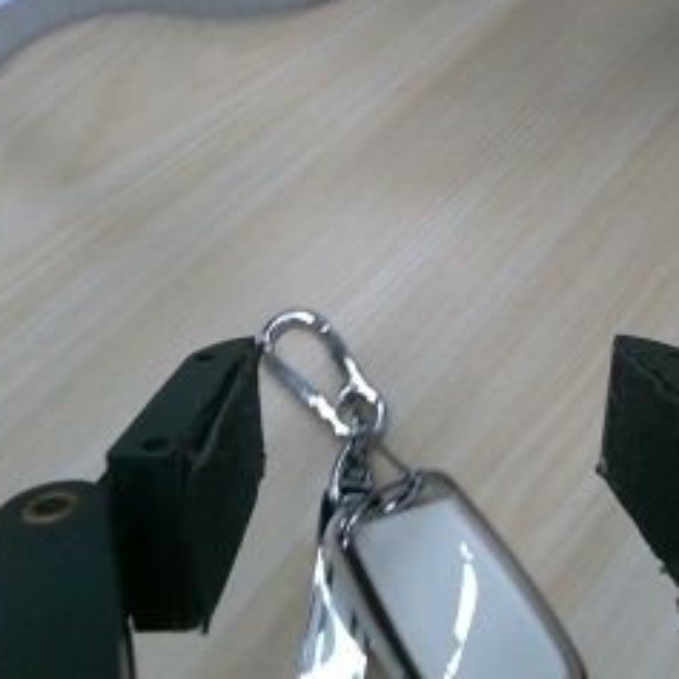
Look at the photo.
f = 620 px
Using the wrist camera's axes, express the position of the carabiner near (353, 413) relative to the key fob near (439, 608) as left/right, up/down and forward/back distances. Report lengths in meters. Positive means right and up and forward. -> -0.022, +0.041, +0.034
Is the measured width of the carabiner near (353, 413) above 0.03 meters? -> No.
